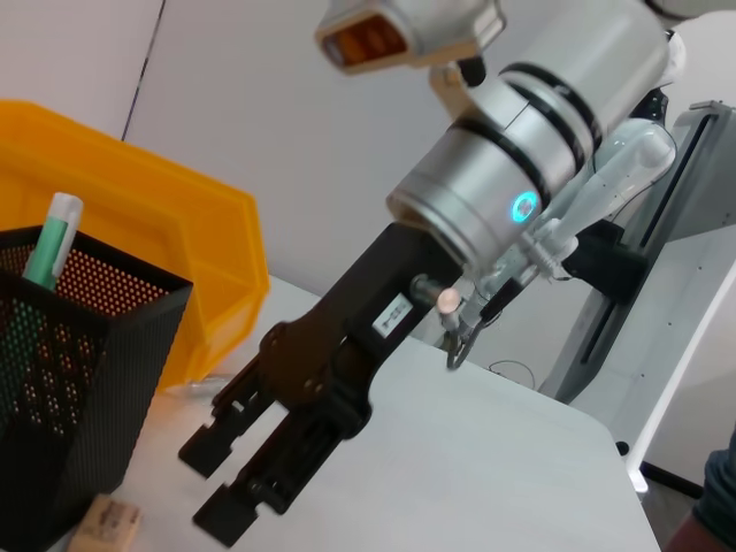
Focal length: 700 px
**Please tell me the depth of the eraser at x=104, y=524 as seen from the camera. Answer in m. Round it.**
It's about 0.3 m away.

**The spot at pixel x=171, y=50 — depth? Answer in m. Round it.**
I'd estimate 0.8 m.

**is the spot at pixel x=488, y=337 further away than 5.7 m from cam**
No.

**What's the depth to the spot at pixel x=638, y=334? Answer in m. Round it.**
I'd estimate 1.9 m.

**How far away from the viewer does the spot at pixel x=89, y=188 sit? Answer in m. Round it.**
The depth is 0.4 m.

**The spot at pixel x=534, y=326 or the spot at pixel x=86, y=536: which one is farther away from the camera?**
The spot at pixel x=534, y=326 is the farther one.

**Find the distance between the spot at pixel x=636, y=171 and the eraser at x=104, y=524. Answer in m. Round it.**
My estimate is 1.7 m.

